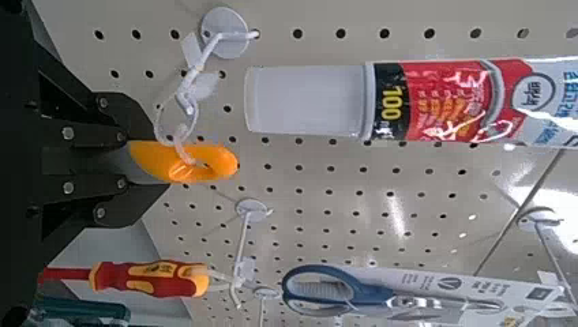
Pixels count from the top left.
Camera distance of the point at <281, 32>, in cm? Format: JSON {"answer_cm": 20.0}
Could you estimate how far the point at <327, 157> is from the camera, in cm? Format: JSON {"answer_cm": 26.2}
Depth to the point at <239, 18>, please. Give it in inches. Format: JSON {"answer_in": 7.7}
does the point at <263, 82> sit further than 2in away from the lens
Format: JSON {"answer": true}
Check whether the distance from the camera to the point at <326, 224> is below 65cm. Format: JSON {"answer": true}
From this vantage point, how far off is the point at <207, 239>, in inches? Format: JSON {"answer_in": 13.8}
